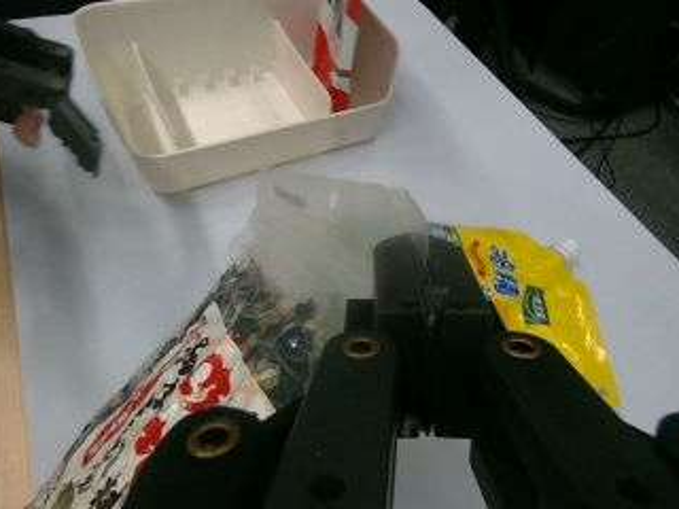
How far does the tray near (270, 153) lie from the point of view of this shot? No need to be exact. about 39 centimeters
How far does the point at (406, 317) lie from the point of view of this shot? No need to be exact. about 8 centimeters
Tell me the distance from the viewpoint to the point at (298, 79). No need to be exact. about 43 centimeters
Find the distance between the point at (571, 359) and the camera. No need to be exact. about 31 centimeters
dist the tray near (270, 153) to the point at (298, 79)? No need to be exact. about 9 centimeters
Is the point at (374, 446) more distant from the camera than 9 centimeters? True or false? false
